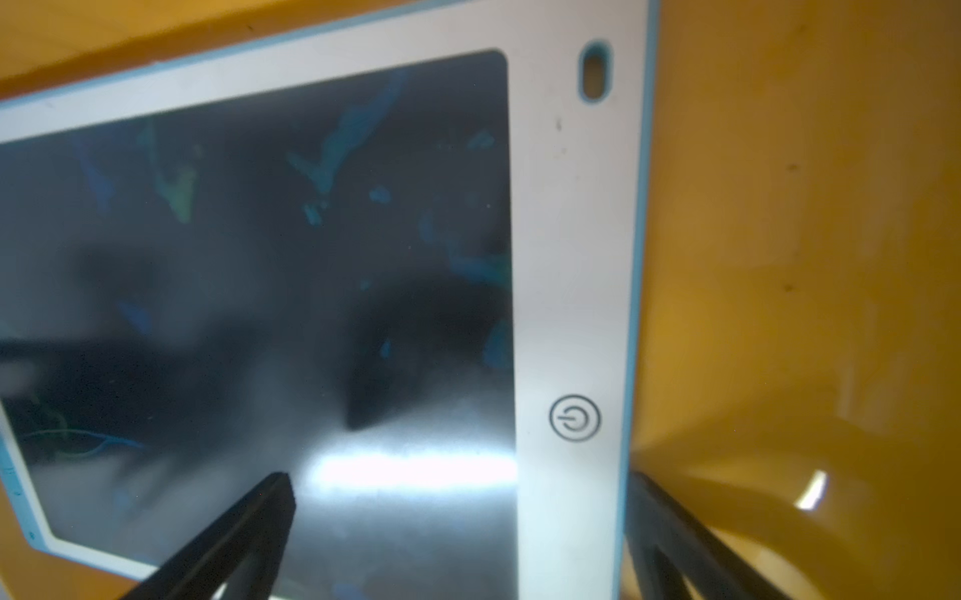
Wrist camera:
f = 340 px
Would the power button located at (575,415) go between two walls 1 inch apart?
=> Yes
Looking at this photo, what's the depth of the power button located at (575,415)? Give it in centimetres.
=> 8.6
